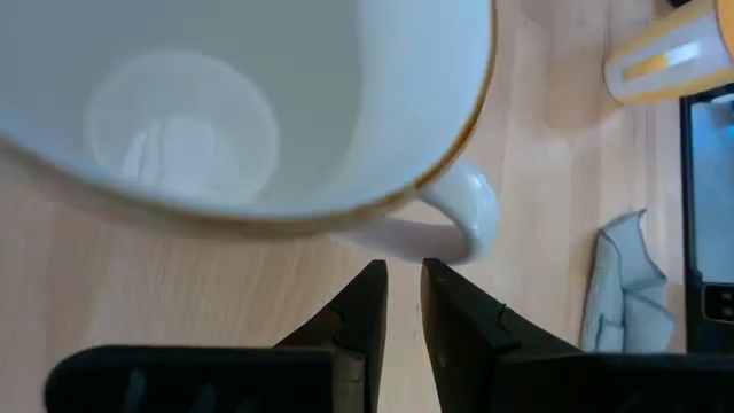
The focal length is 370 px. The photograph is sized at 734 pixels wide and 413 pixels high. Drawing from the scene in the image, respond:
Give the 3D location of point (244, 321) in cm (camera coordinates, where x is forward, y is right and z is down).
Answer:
(15.5, -5.3, 4.7)

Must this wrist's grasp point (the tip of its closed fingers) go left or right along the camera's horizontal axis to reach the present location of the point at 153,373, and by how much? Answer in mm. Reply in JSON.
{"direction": "left", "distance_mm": 31}

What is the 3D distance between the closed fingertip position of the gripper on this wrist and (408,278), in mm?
145

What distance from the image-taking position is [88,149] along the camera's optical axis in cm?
12.9

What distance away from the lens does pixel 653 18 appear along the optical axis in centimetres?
51.0

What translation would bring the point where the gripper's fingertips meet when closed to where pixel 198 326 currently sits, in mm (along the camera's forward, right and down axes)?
(37, -78, 27)

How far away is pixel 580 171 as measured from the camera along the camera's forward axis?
37.2cm

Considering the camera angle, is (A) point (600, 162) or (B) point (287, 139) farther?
(A) point (600, 162)

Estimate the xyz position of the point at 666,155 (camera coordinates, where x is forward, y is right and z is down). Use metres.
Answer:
(0.477, 0.385, -0.071)

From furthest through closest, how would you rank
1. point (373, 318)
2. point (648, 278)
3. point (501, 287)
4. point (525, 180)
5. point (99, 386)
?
point (648, 278) > point (525, 180) > point (501, 287) > point (373, 318) > point (99, 386)

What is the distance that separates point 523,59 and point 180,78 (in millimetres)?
314

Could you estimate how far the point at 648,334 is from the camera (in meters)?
0.34

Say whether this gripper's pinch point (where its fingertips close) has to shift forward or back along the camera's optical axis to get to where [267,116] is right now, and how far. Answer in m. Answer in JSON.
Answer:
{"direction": "forward", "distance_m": 0.049}

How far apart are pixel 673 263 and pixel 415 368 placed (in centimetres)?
39.7

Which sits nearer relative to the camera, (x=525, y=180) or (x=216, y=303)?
(x=216, y=303)

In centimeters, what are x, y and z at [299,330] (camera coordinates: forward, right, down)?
(6.4, -1.2, 2.1)

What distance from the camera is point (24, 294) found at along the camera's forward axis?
12.3cm

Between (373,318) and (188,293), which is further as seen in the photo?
(188,293)

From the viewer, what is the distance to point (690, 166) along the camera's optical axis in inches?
19.97

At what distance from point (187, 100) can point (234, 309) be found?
87mm

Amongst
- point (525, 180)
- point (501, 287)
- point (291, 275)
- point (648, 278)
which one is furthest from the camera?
point (648, 278)

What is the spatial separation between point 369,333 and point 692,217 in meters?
0.60

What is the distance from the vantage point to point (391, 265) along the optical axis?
24.6 centimetres

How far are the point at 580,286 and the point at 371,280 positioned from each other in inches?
13.02

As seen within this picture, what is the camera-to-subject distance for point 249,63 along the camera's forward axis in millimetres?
153

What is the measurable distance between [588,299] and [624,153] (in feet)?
0.62

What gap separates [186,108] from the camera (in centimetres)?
14.7
